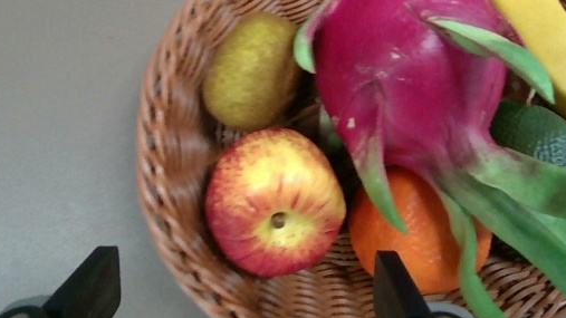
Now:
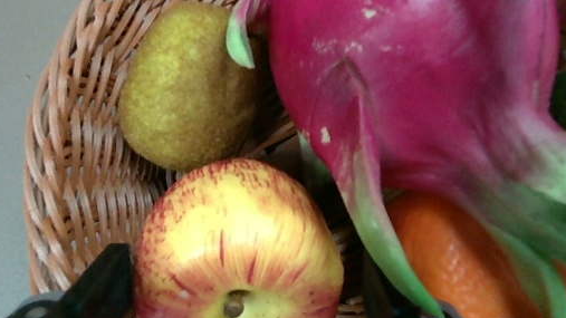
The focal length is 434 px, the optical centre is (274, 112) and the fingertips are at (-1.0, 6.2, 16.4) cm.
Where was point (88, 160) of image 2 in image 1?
[179, 113]
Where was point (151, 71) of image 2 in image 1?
[236, 61]
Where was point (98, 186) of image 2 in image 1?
[182, 132]
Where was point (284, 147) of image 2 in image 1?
[306, 122]
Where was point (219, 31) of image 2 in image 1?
[287, 40]
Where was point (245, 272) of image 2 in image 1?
[291, 201]
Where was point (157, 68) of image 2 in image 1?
[242, 59]
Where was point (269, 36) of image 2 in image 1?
[320, 49]
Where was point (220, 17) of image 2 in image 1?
[287, 28]
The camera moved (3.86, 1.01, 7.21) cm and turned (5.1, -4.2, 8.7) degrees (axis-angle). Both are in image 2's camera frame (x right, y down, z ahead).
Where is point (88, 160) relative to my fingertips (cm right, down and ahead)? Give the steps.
In image 1: (179, 113)
Lens distortion: small
With the camera's turn undone = (179, 113) rotated by (-5.1, 4.2, -8.7) degrees = (215, 163)
Shift in x = 215 - 88 = 127 px
Pixels from centre = 215 - 274 = -59 px
Depth = (focal length × move right - pixels from centre × move ahead) / shift = (434 × 3.86 - (-59) × 7.21) / 127 = (1675.24 - (-425.39)) / 127 = 2100.63 / 127 = 16.5 cm
Right of the camera = (x - centre x) × depth / focal length = (88 - 274) × 16.5 / 434 = -7.1 cm
Down from the camera = (y - centre y) × depth / focal length = (160 - 112) × 16.5 / 434 = 1.8 cm
Offset = (right, down, depth) - fingertips = (-7.1, 1.8, 16.5) - (-1.0, 6.2, 16.4) = (-6.1, -4.4, 0.1) cm
Between the fingers? no
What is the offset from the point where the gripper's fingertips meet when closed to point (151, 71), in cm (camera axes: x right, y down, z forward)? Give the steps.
In image 1: (236, 61)
Lens distortion: small
With the camera's turn undone = (236, 61) rotated by (-5.1, 4.2, -8.7) degrees = (264, 104)
Shift in x = 264 - 151 = 113 px
Pixels from centre = 264 - 274 = -10 px
Depth = (focal length × move right - pixels from centre × move ahead) / shift = (434 × 3.86 - (-10) × 7.21) / 113 = (1675.24 - (-72.1)) / 113 = 1747.34 / 113 = 15.5 cm
Right of the camera = (x - centre x) × depth / focal length = (151 - 274) × 15.5 / 434 = -4.4 cm
Down from the camera = (y - centre y) × depth / focal length = (71 - 112) × 15.5 / 434 = -1.5 cm
Offset = (right, down, depth) - fingertips = (-4.4, -1.5, 15.5) - (-1.0, 6.2, 16.4) = (-3.4, -7.7, -0.9) cm
Between the fingers? no
